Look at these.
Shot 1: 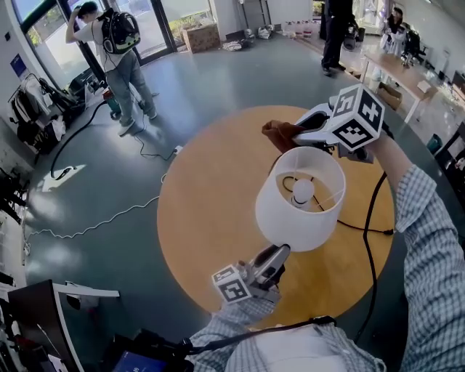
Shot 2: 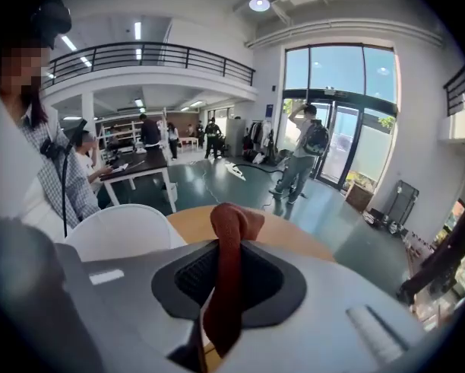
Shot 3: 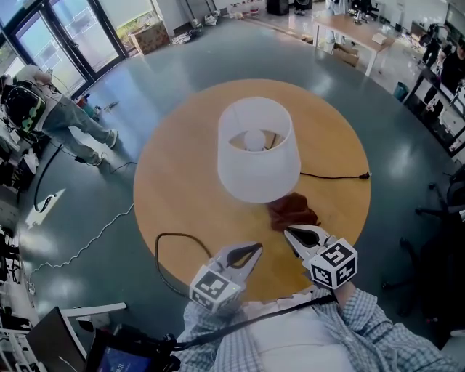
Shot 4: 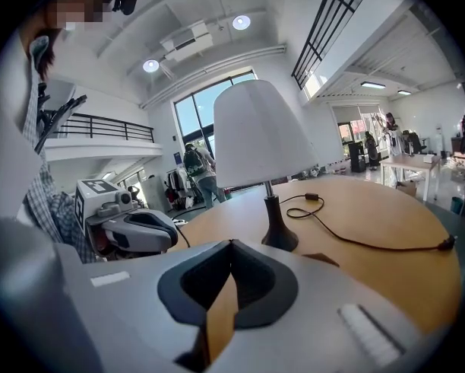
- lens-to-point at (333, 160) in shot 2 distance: 2.40m
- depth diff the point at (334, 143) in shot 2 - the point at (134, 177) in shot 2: 1.19m
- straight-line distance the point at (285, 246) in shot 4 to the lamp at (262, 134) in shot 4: 0.24m
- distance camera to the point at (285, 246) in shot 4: 0.23m
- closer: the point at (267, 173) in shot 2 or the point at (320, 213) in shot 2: the point at (320, 213) in shot 2
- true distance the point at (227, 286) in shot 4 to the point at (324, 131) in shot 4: 4.38m
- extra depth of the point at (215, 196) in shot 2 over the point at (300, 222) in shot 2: 0.46m
